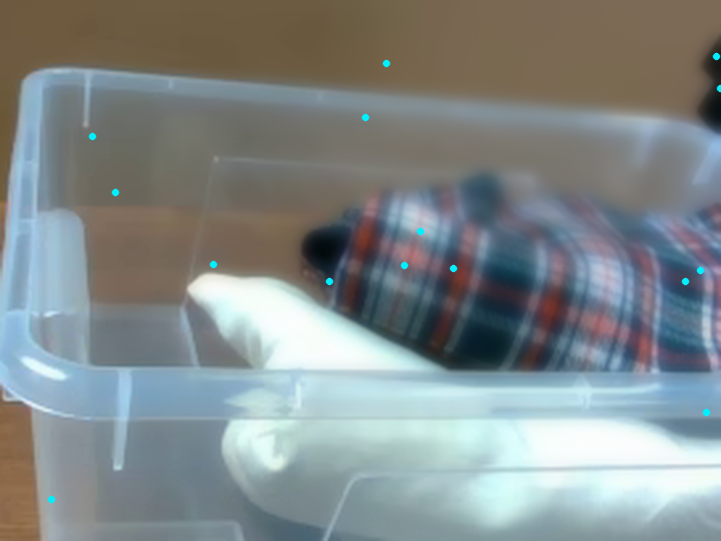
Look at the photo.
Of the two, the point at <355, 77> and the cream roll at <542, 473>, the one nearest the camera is the cream roll at <542, 473>.
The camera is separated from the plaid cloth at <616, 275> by 0.33 metres.
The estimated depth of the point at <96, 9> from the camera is 0.54 metres.
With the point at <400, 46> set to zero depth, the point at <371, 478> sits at -0.40 metres.
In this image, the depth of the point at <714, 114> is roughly 0.39 metres.
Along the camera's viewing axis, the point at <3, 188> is 0.57 metres out.
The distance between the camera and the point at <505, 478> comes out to 0.24 metres.
